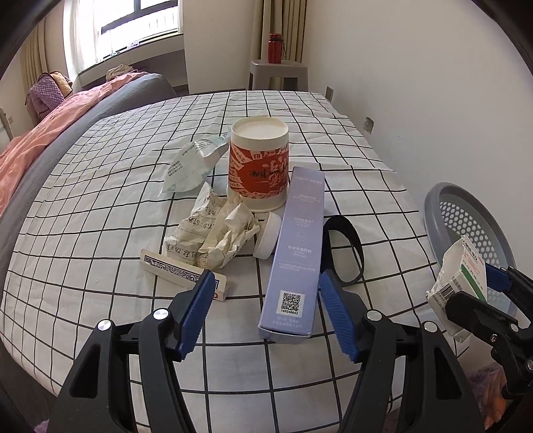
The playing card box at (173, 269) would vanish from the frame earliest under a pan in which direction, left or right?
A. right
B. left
A
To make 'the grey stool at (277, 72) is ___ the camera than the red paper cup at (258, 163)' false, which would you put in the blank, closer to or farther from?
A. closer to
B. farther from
A
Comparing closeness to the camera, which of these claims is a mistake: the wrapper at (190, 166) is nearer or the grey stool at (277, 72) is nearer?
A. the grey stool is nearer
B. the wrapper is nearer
A
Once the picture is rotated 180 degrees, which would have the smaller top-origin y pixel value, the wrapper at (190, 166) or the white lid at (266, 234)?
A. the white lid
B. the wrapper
A
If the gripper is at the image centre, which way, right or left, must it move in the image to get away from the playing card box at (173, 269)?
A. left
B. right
B
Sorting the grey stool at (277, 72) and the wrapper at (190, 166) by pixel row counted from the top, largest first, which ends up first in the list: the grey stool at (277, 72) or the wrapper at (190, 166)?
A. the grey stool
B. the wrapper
B
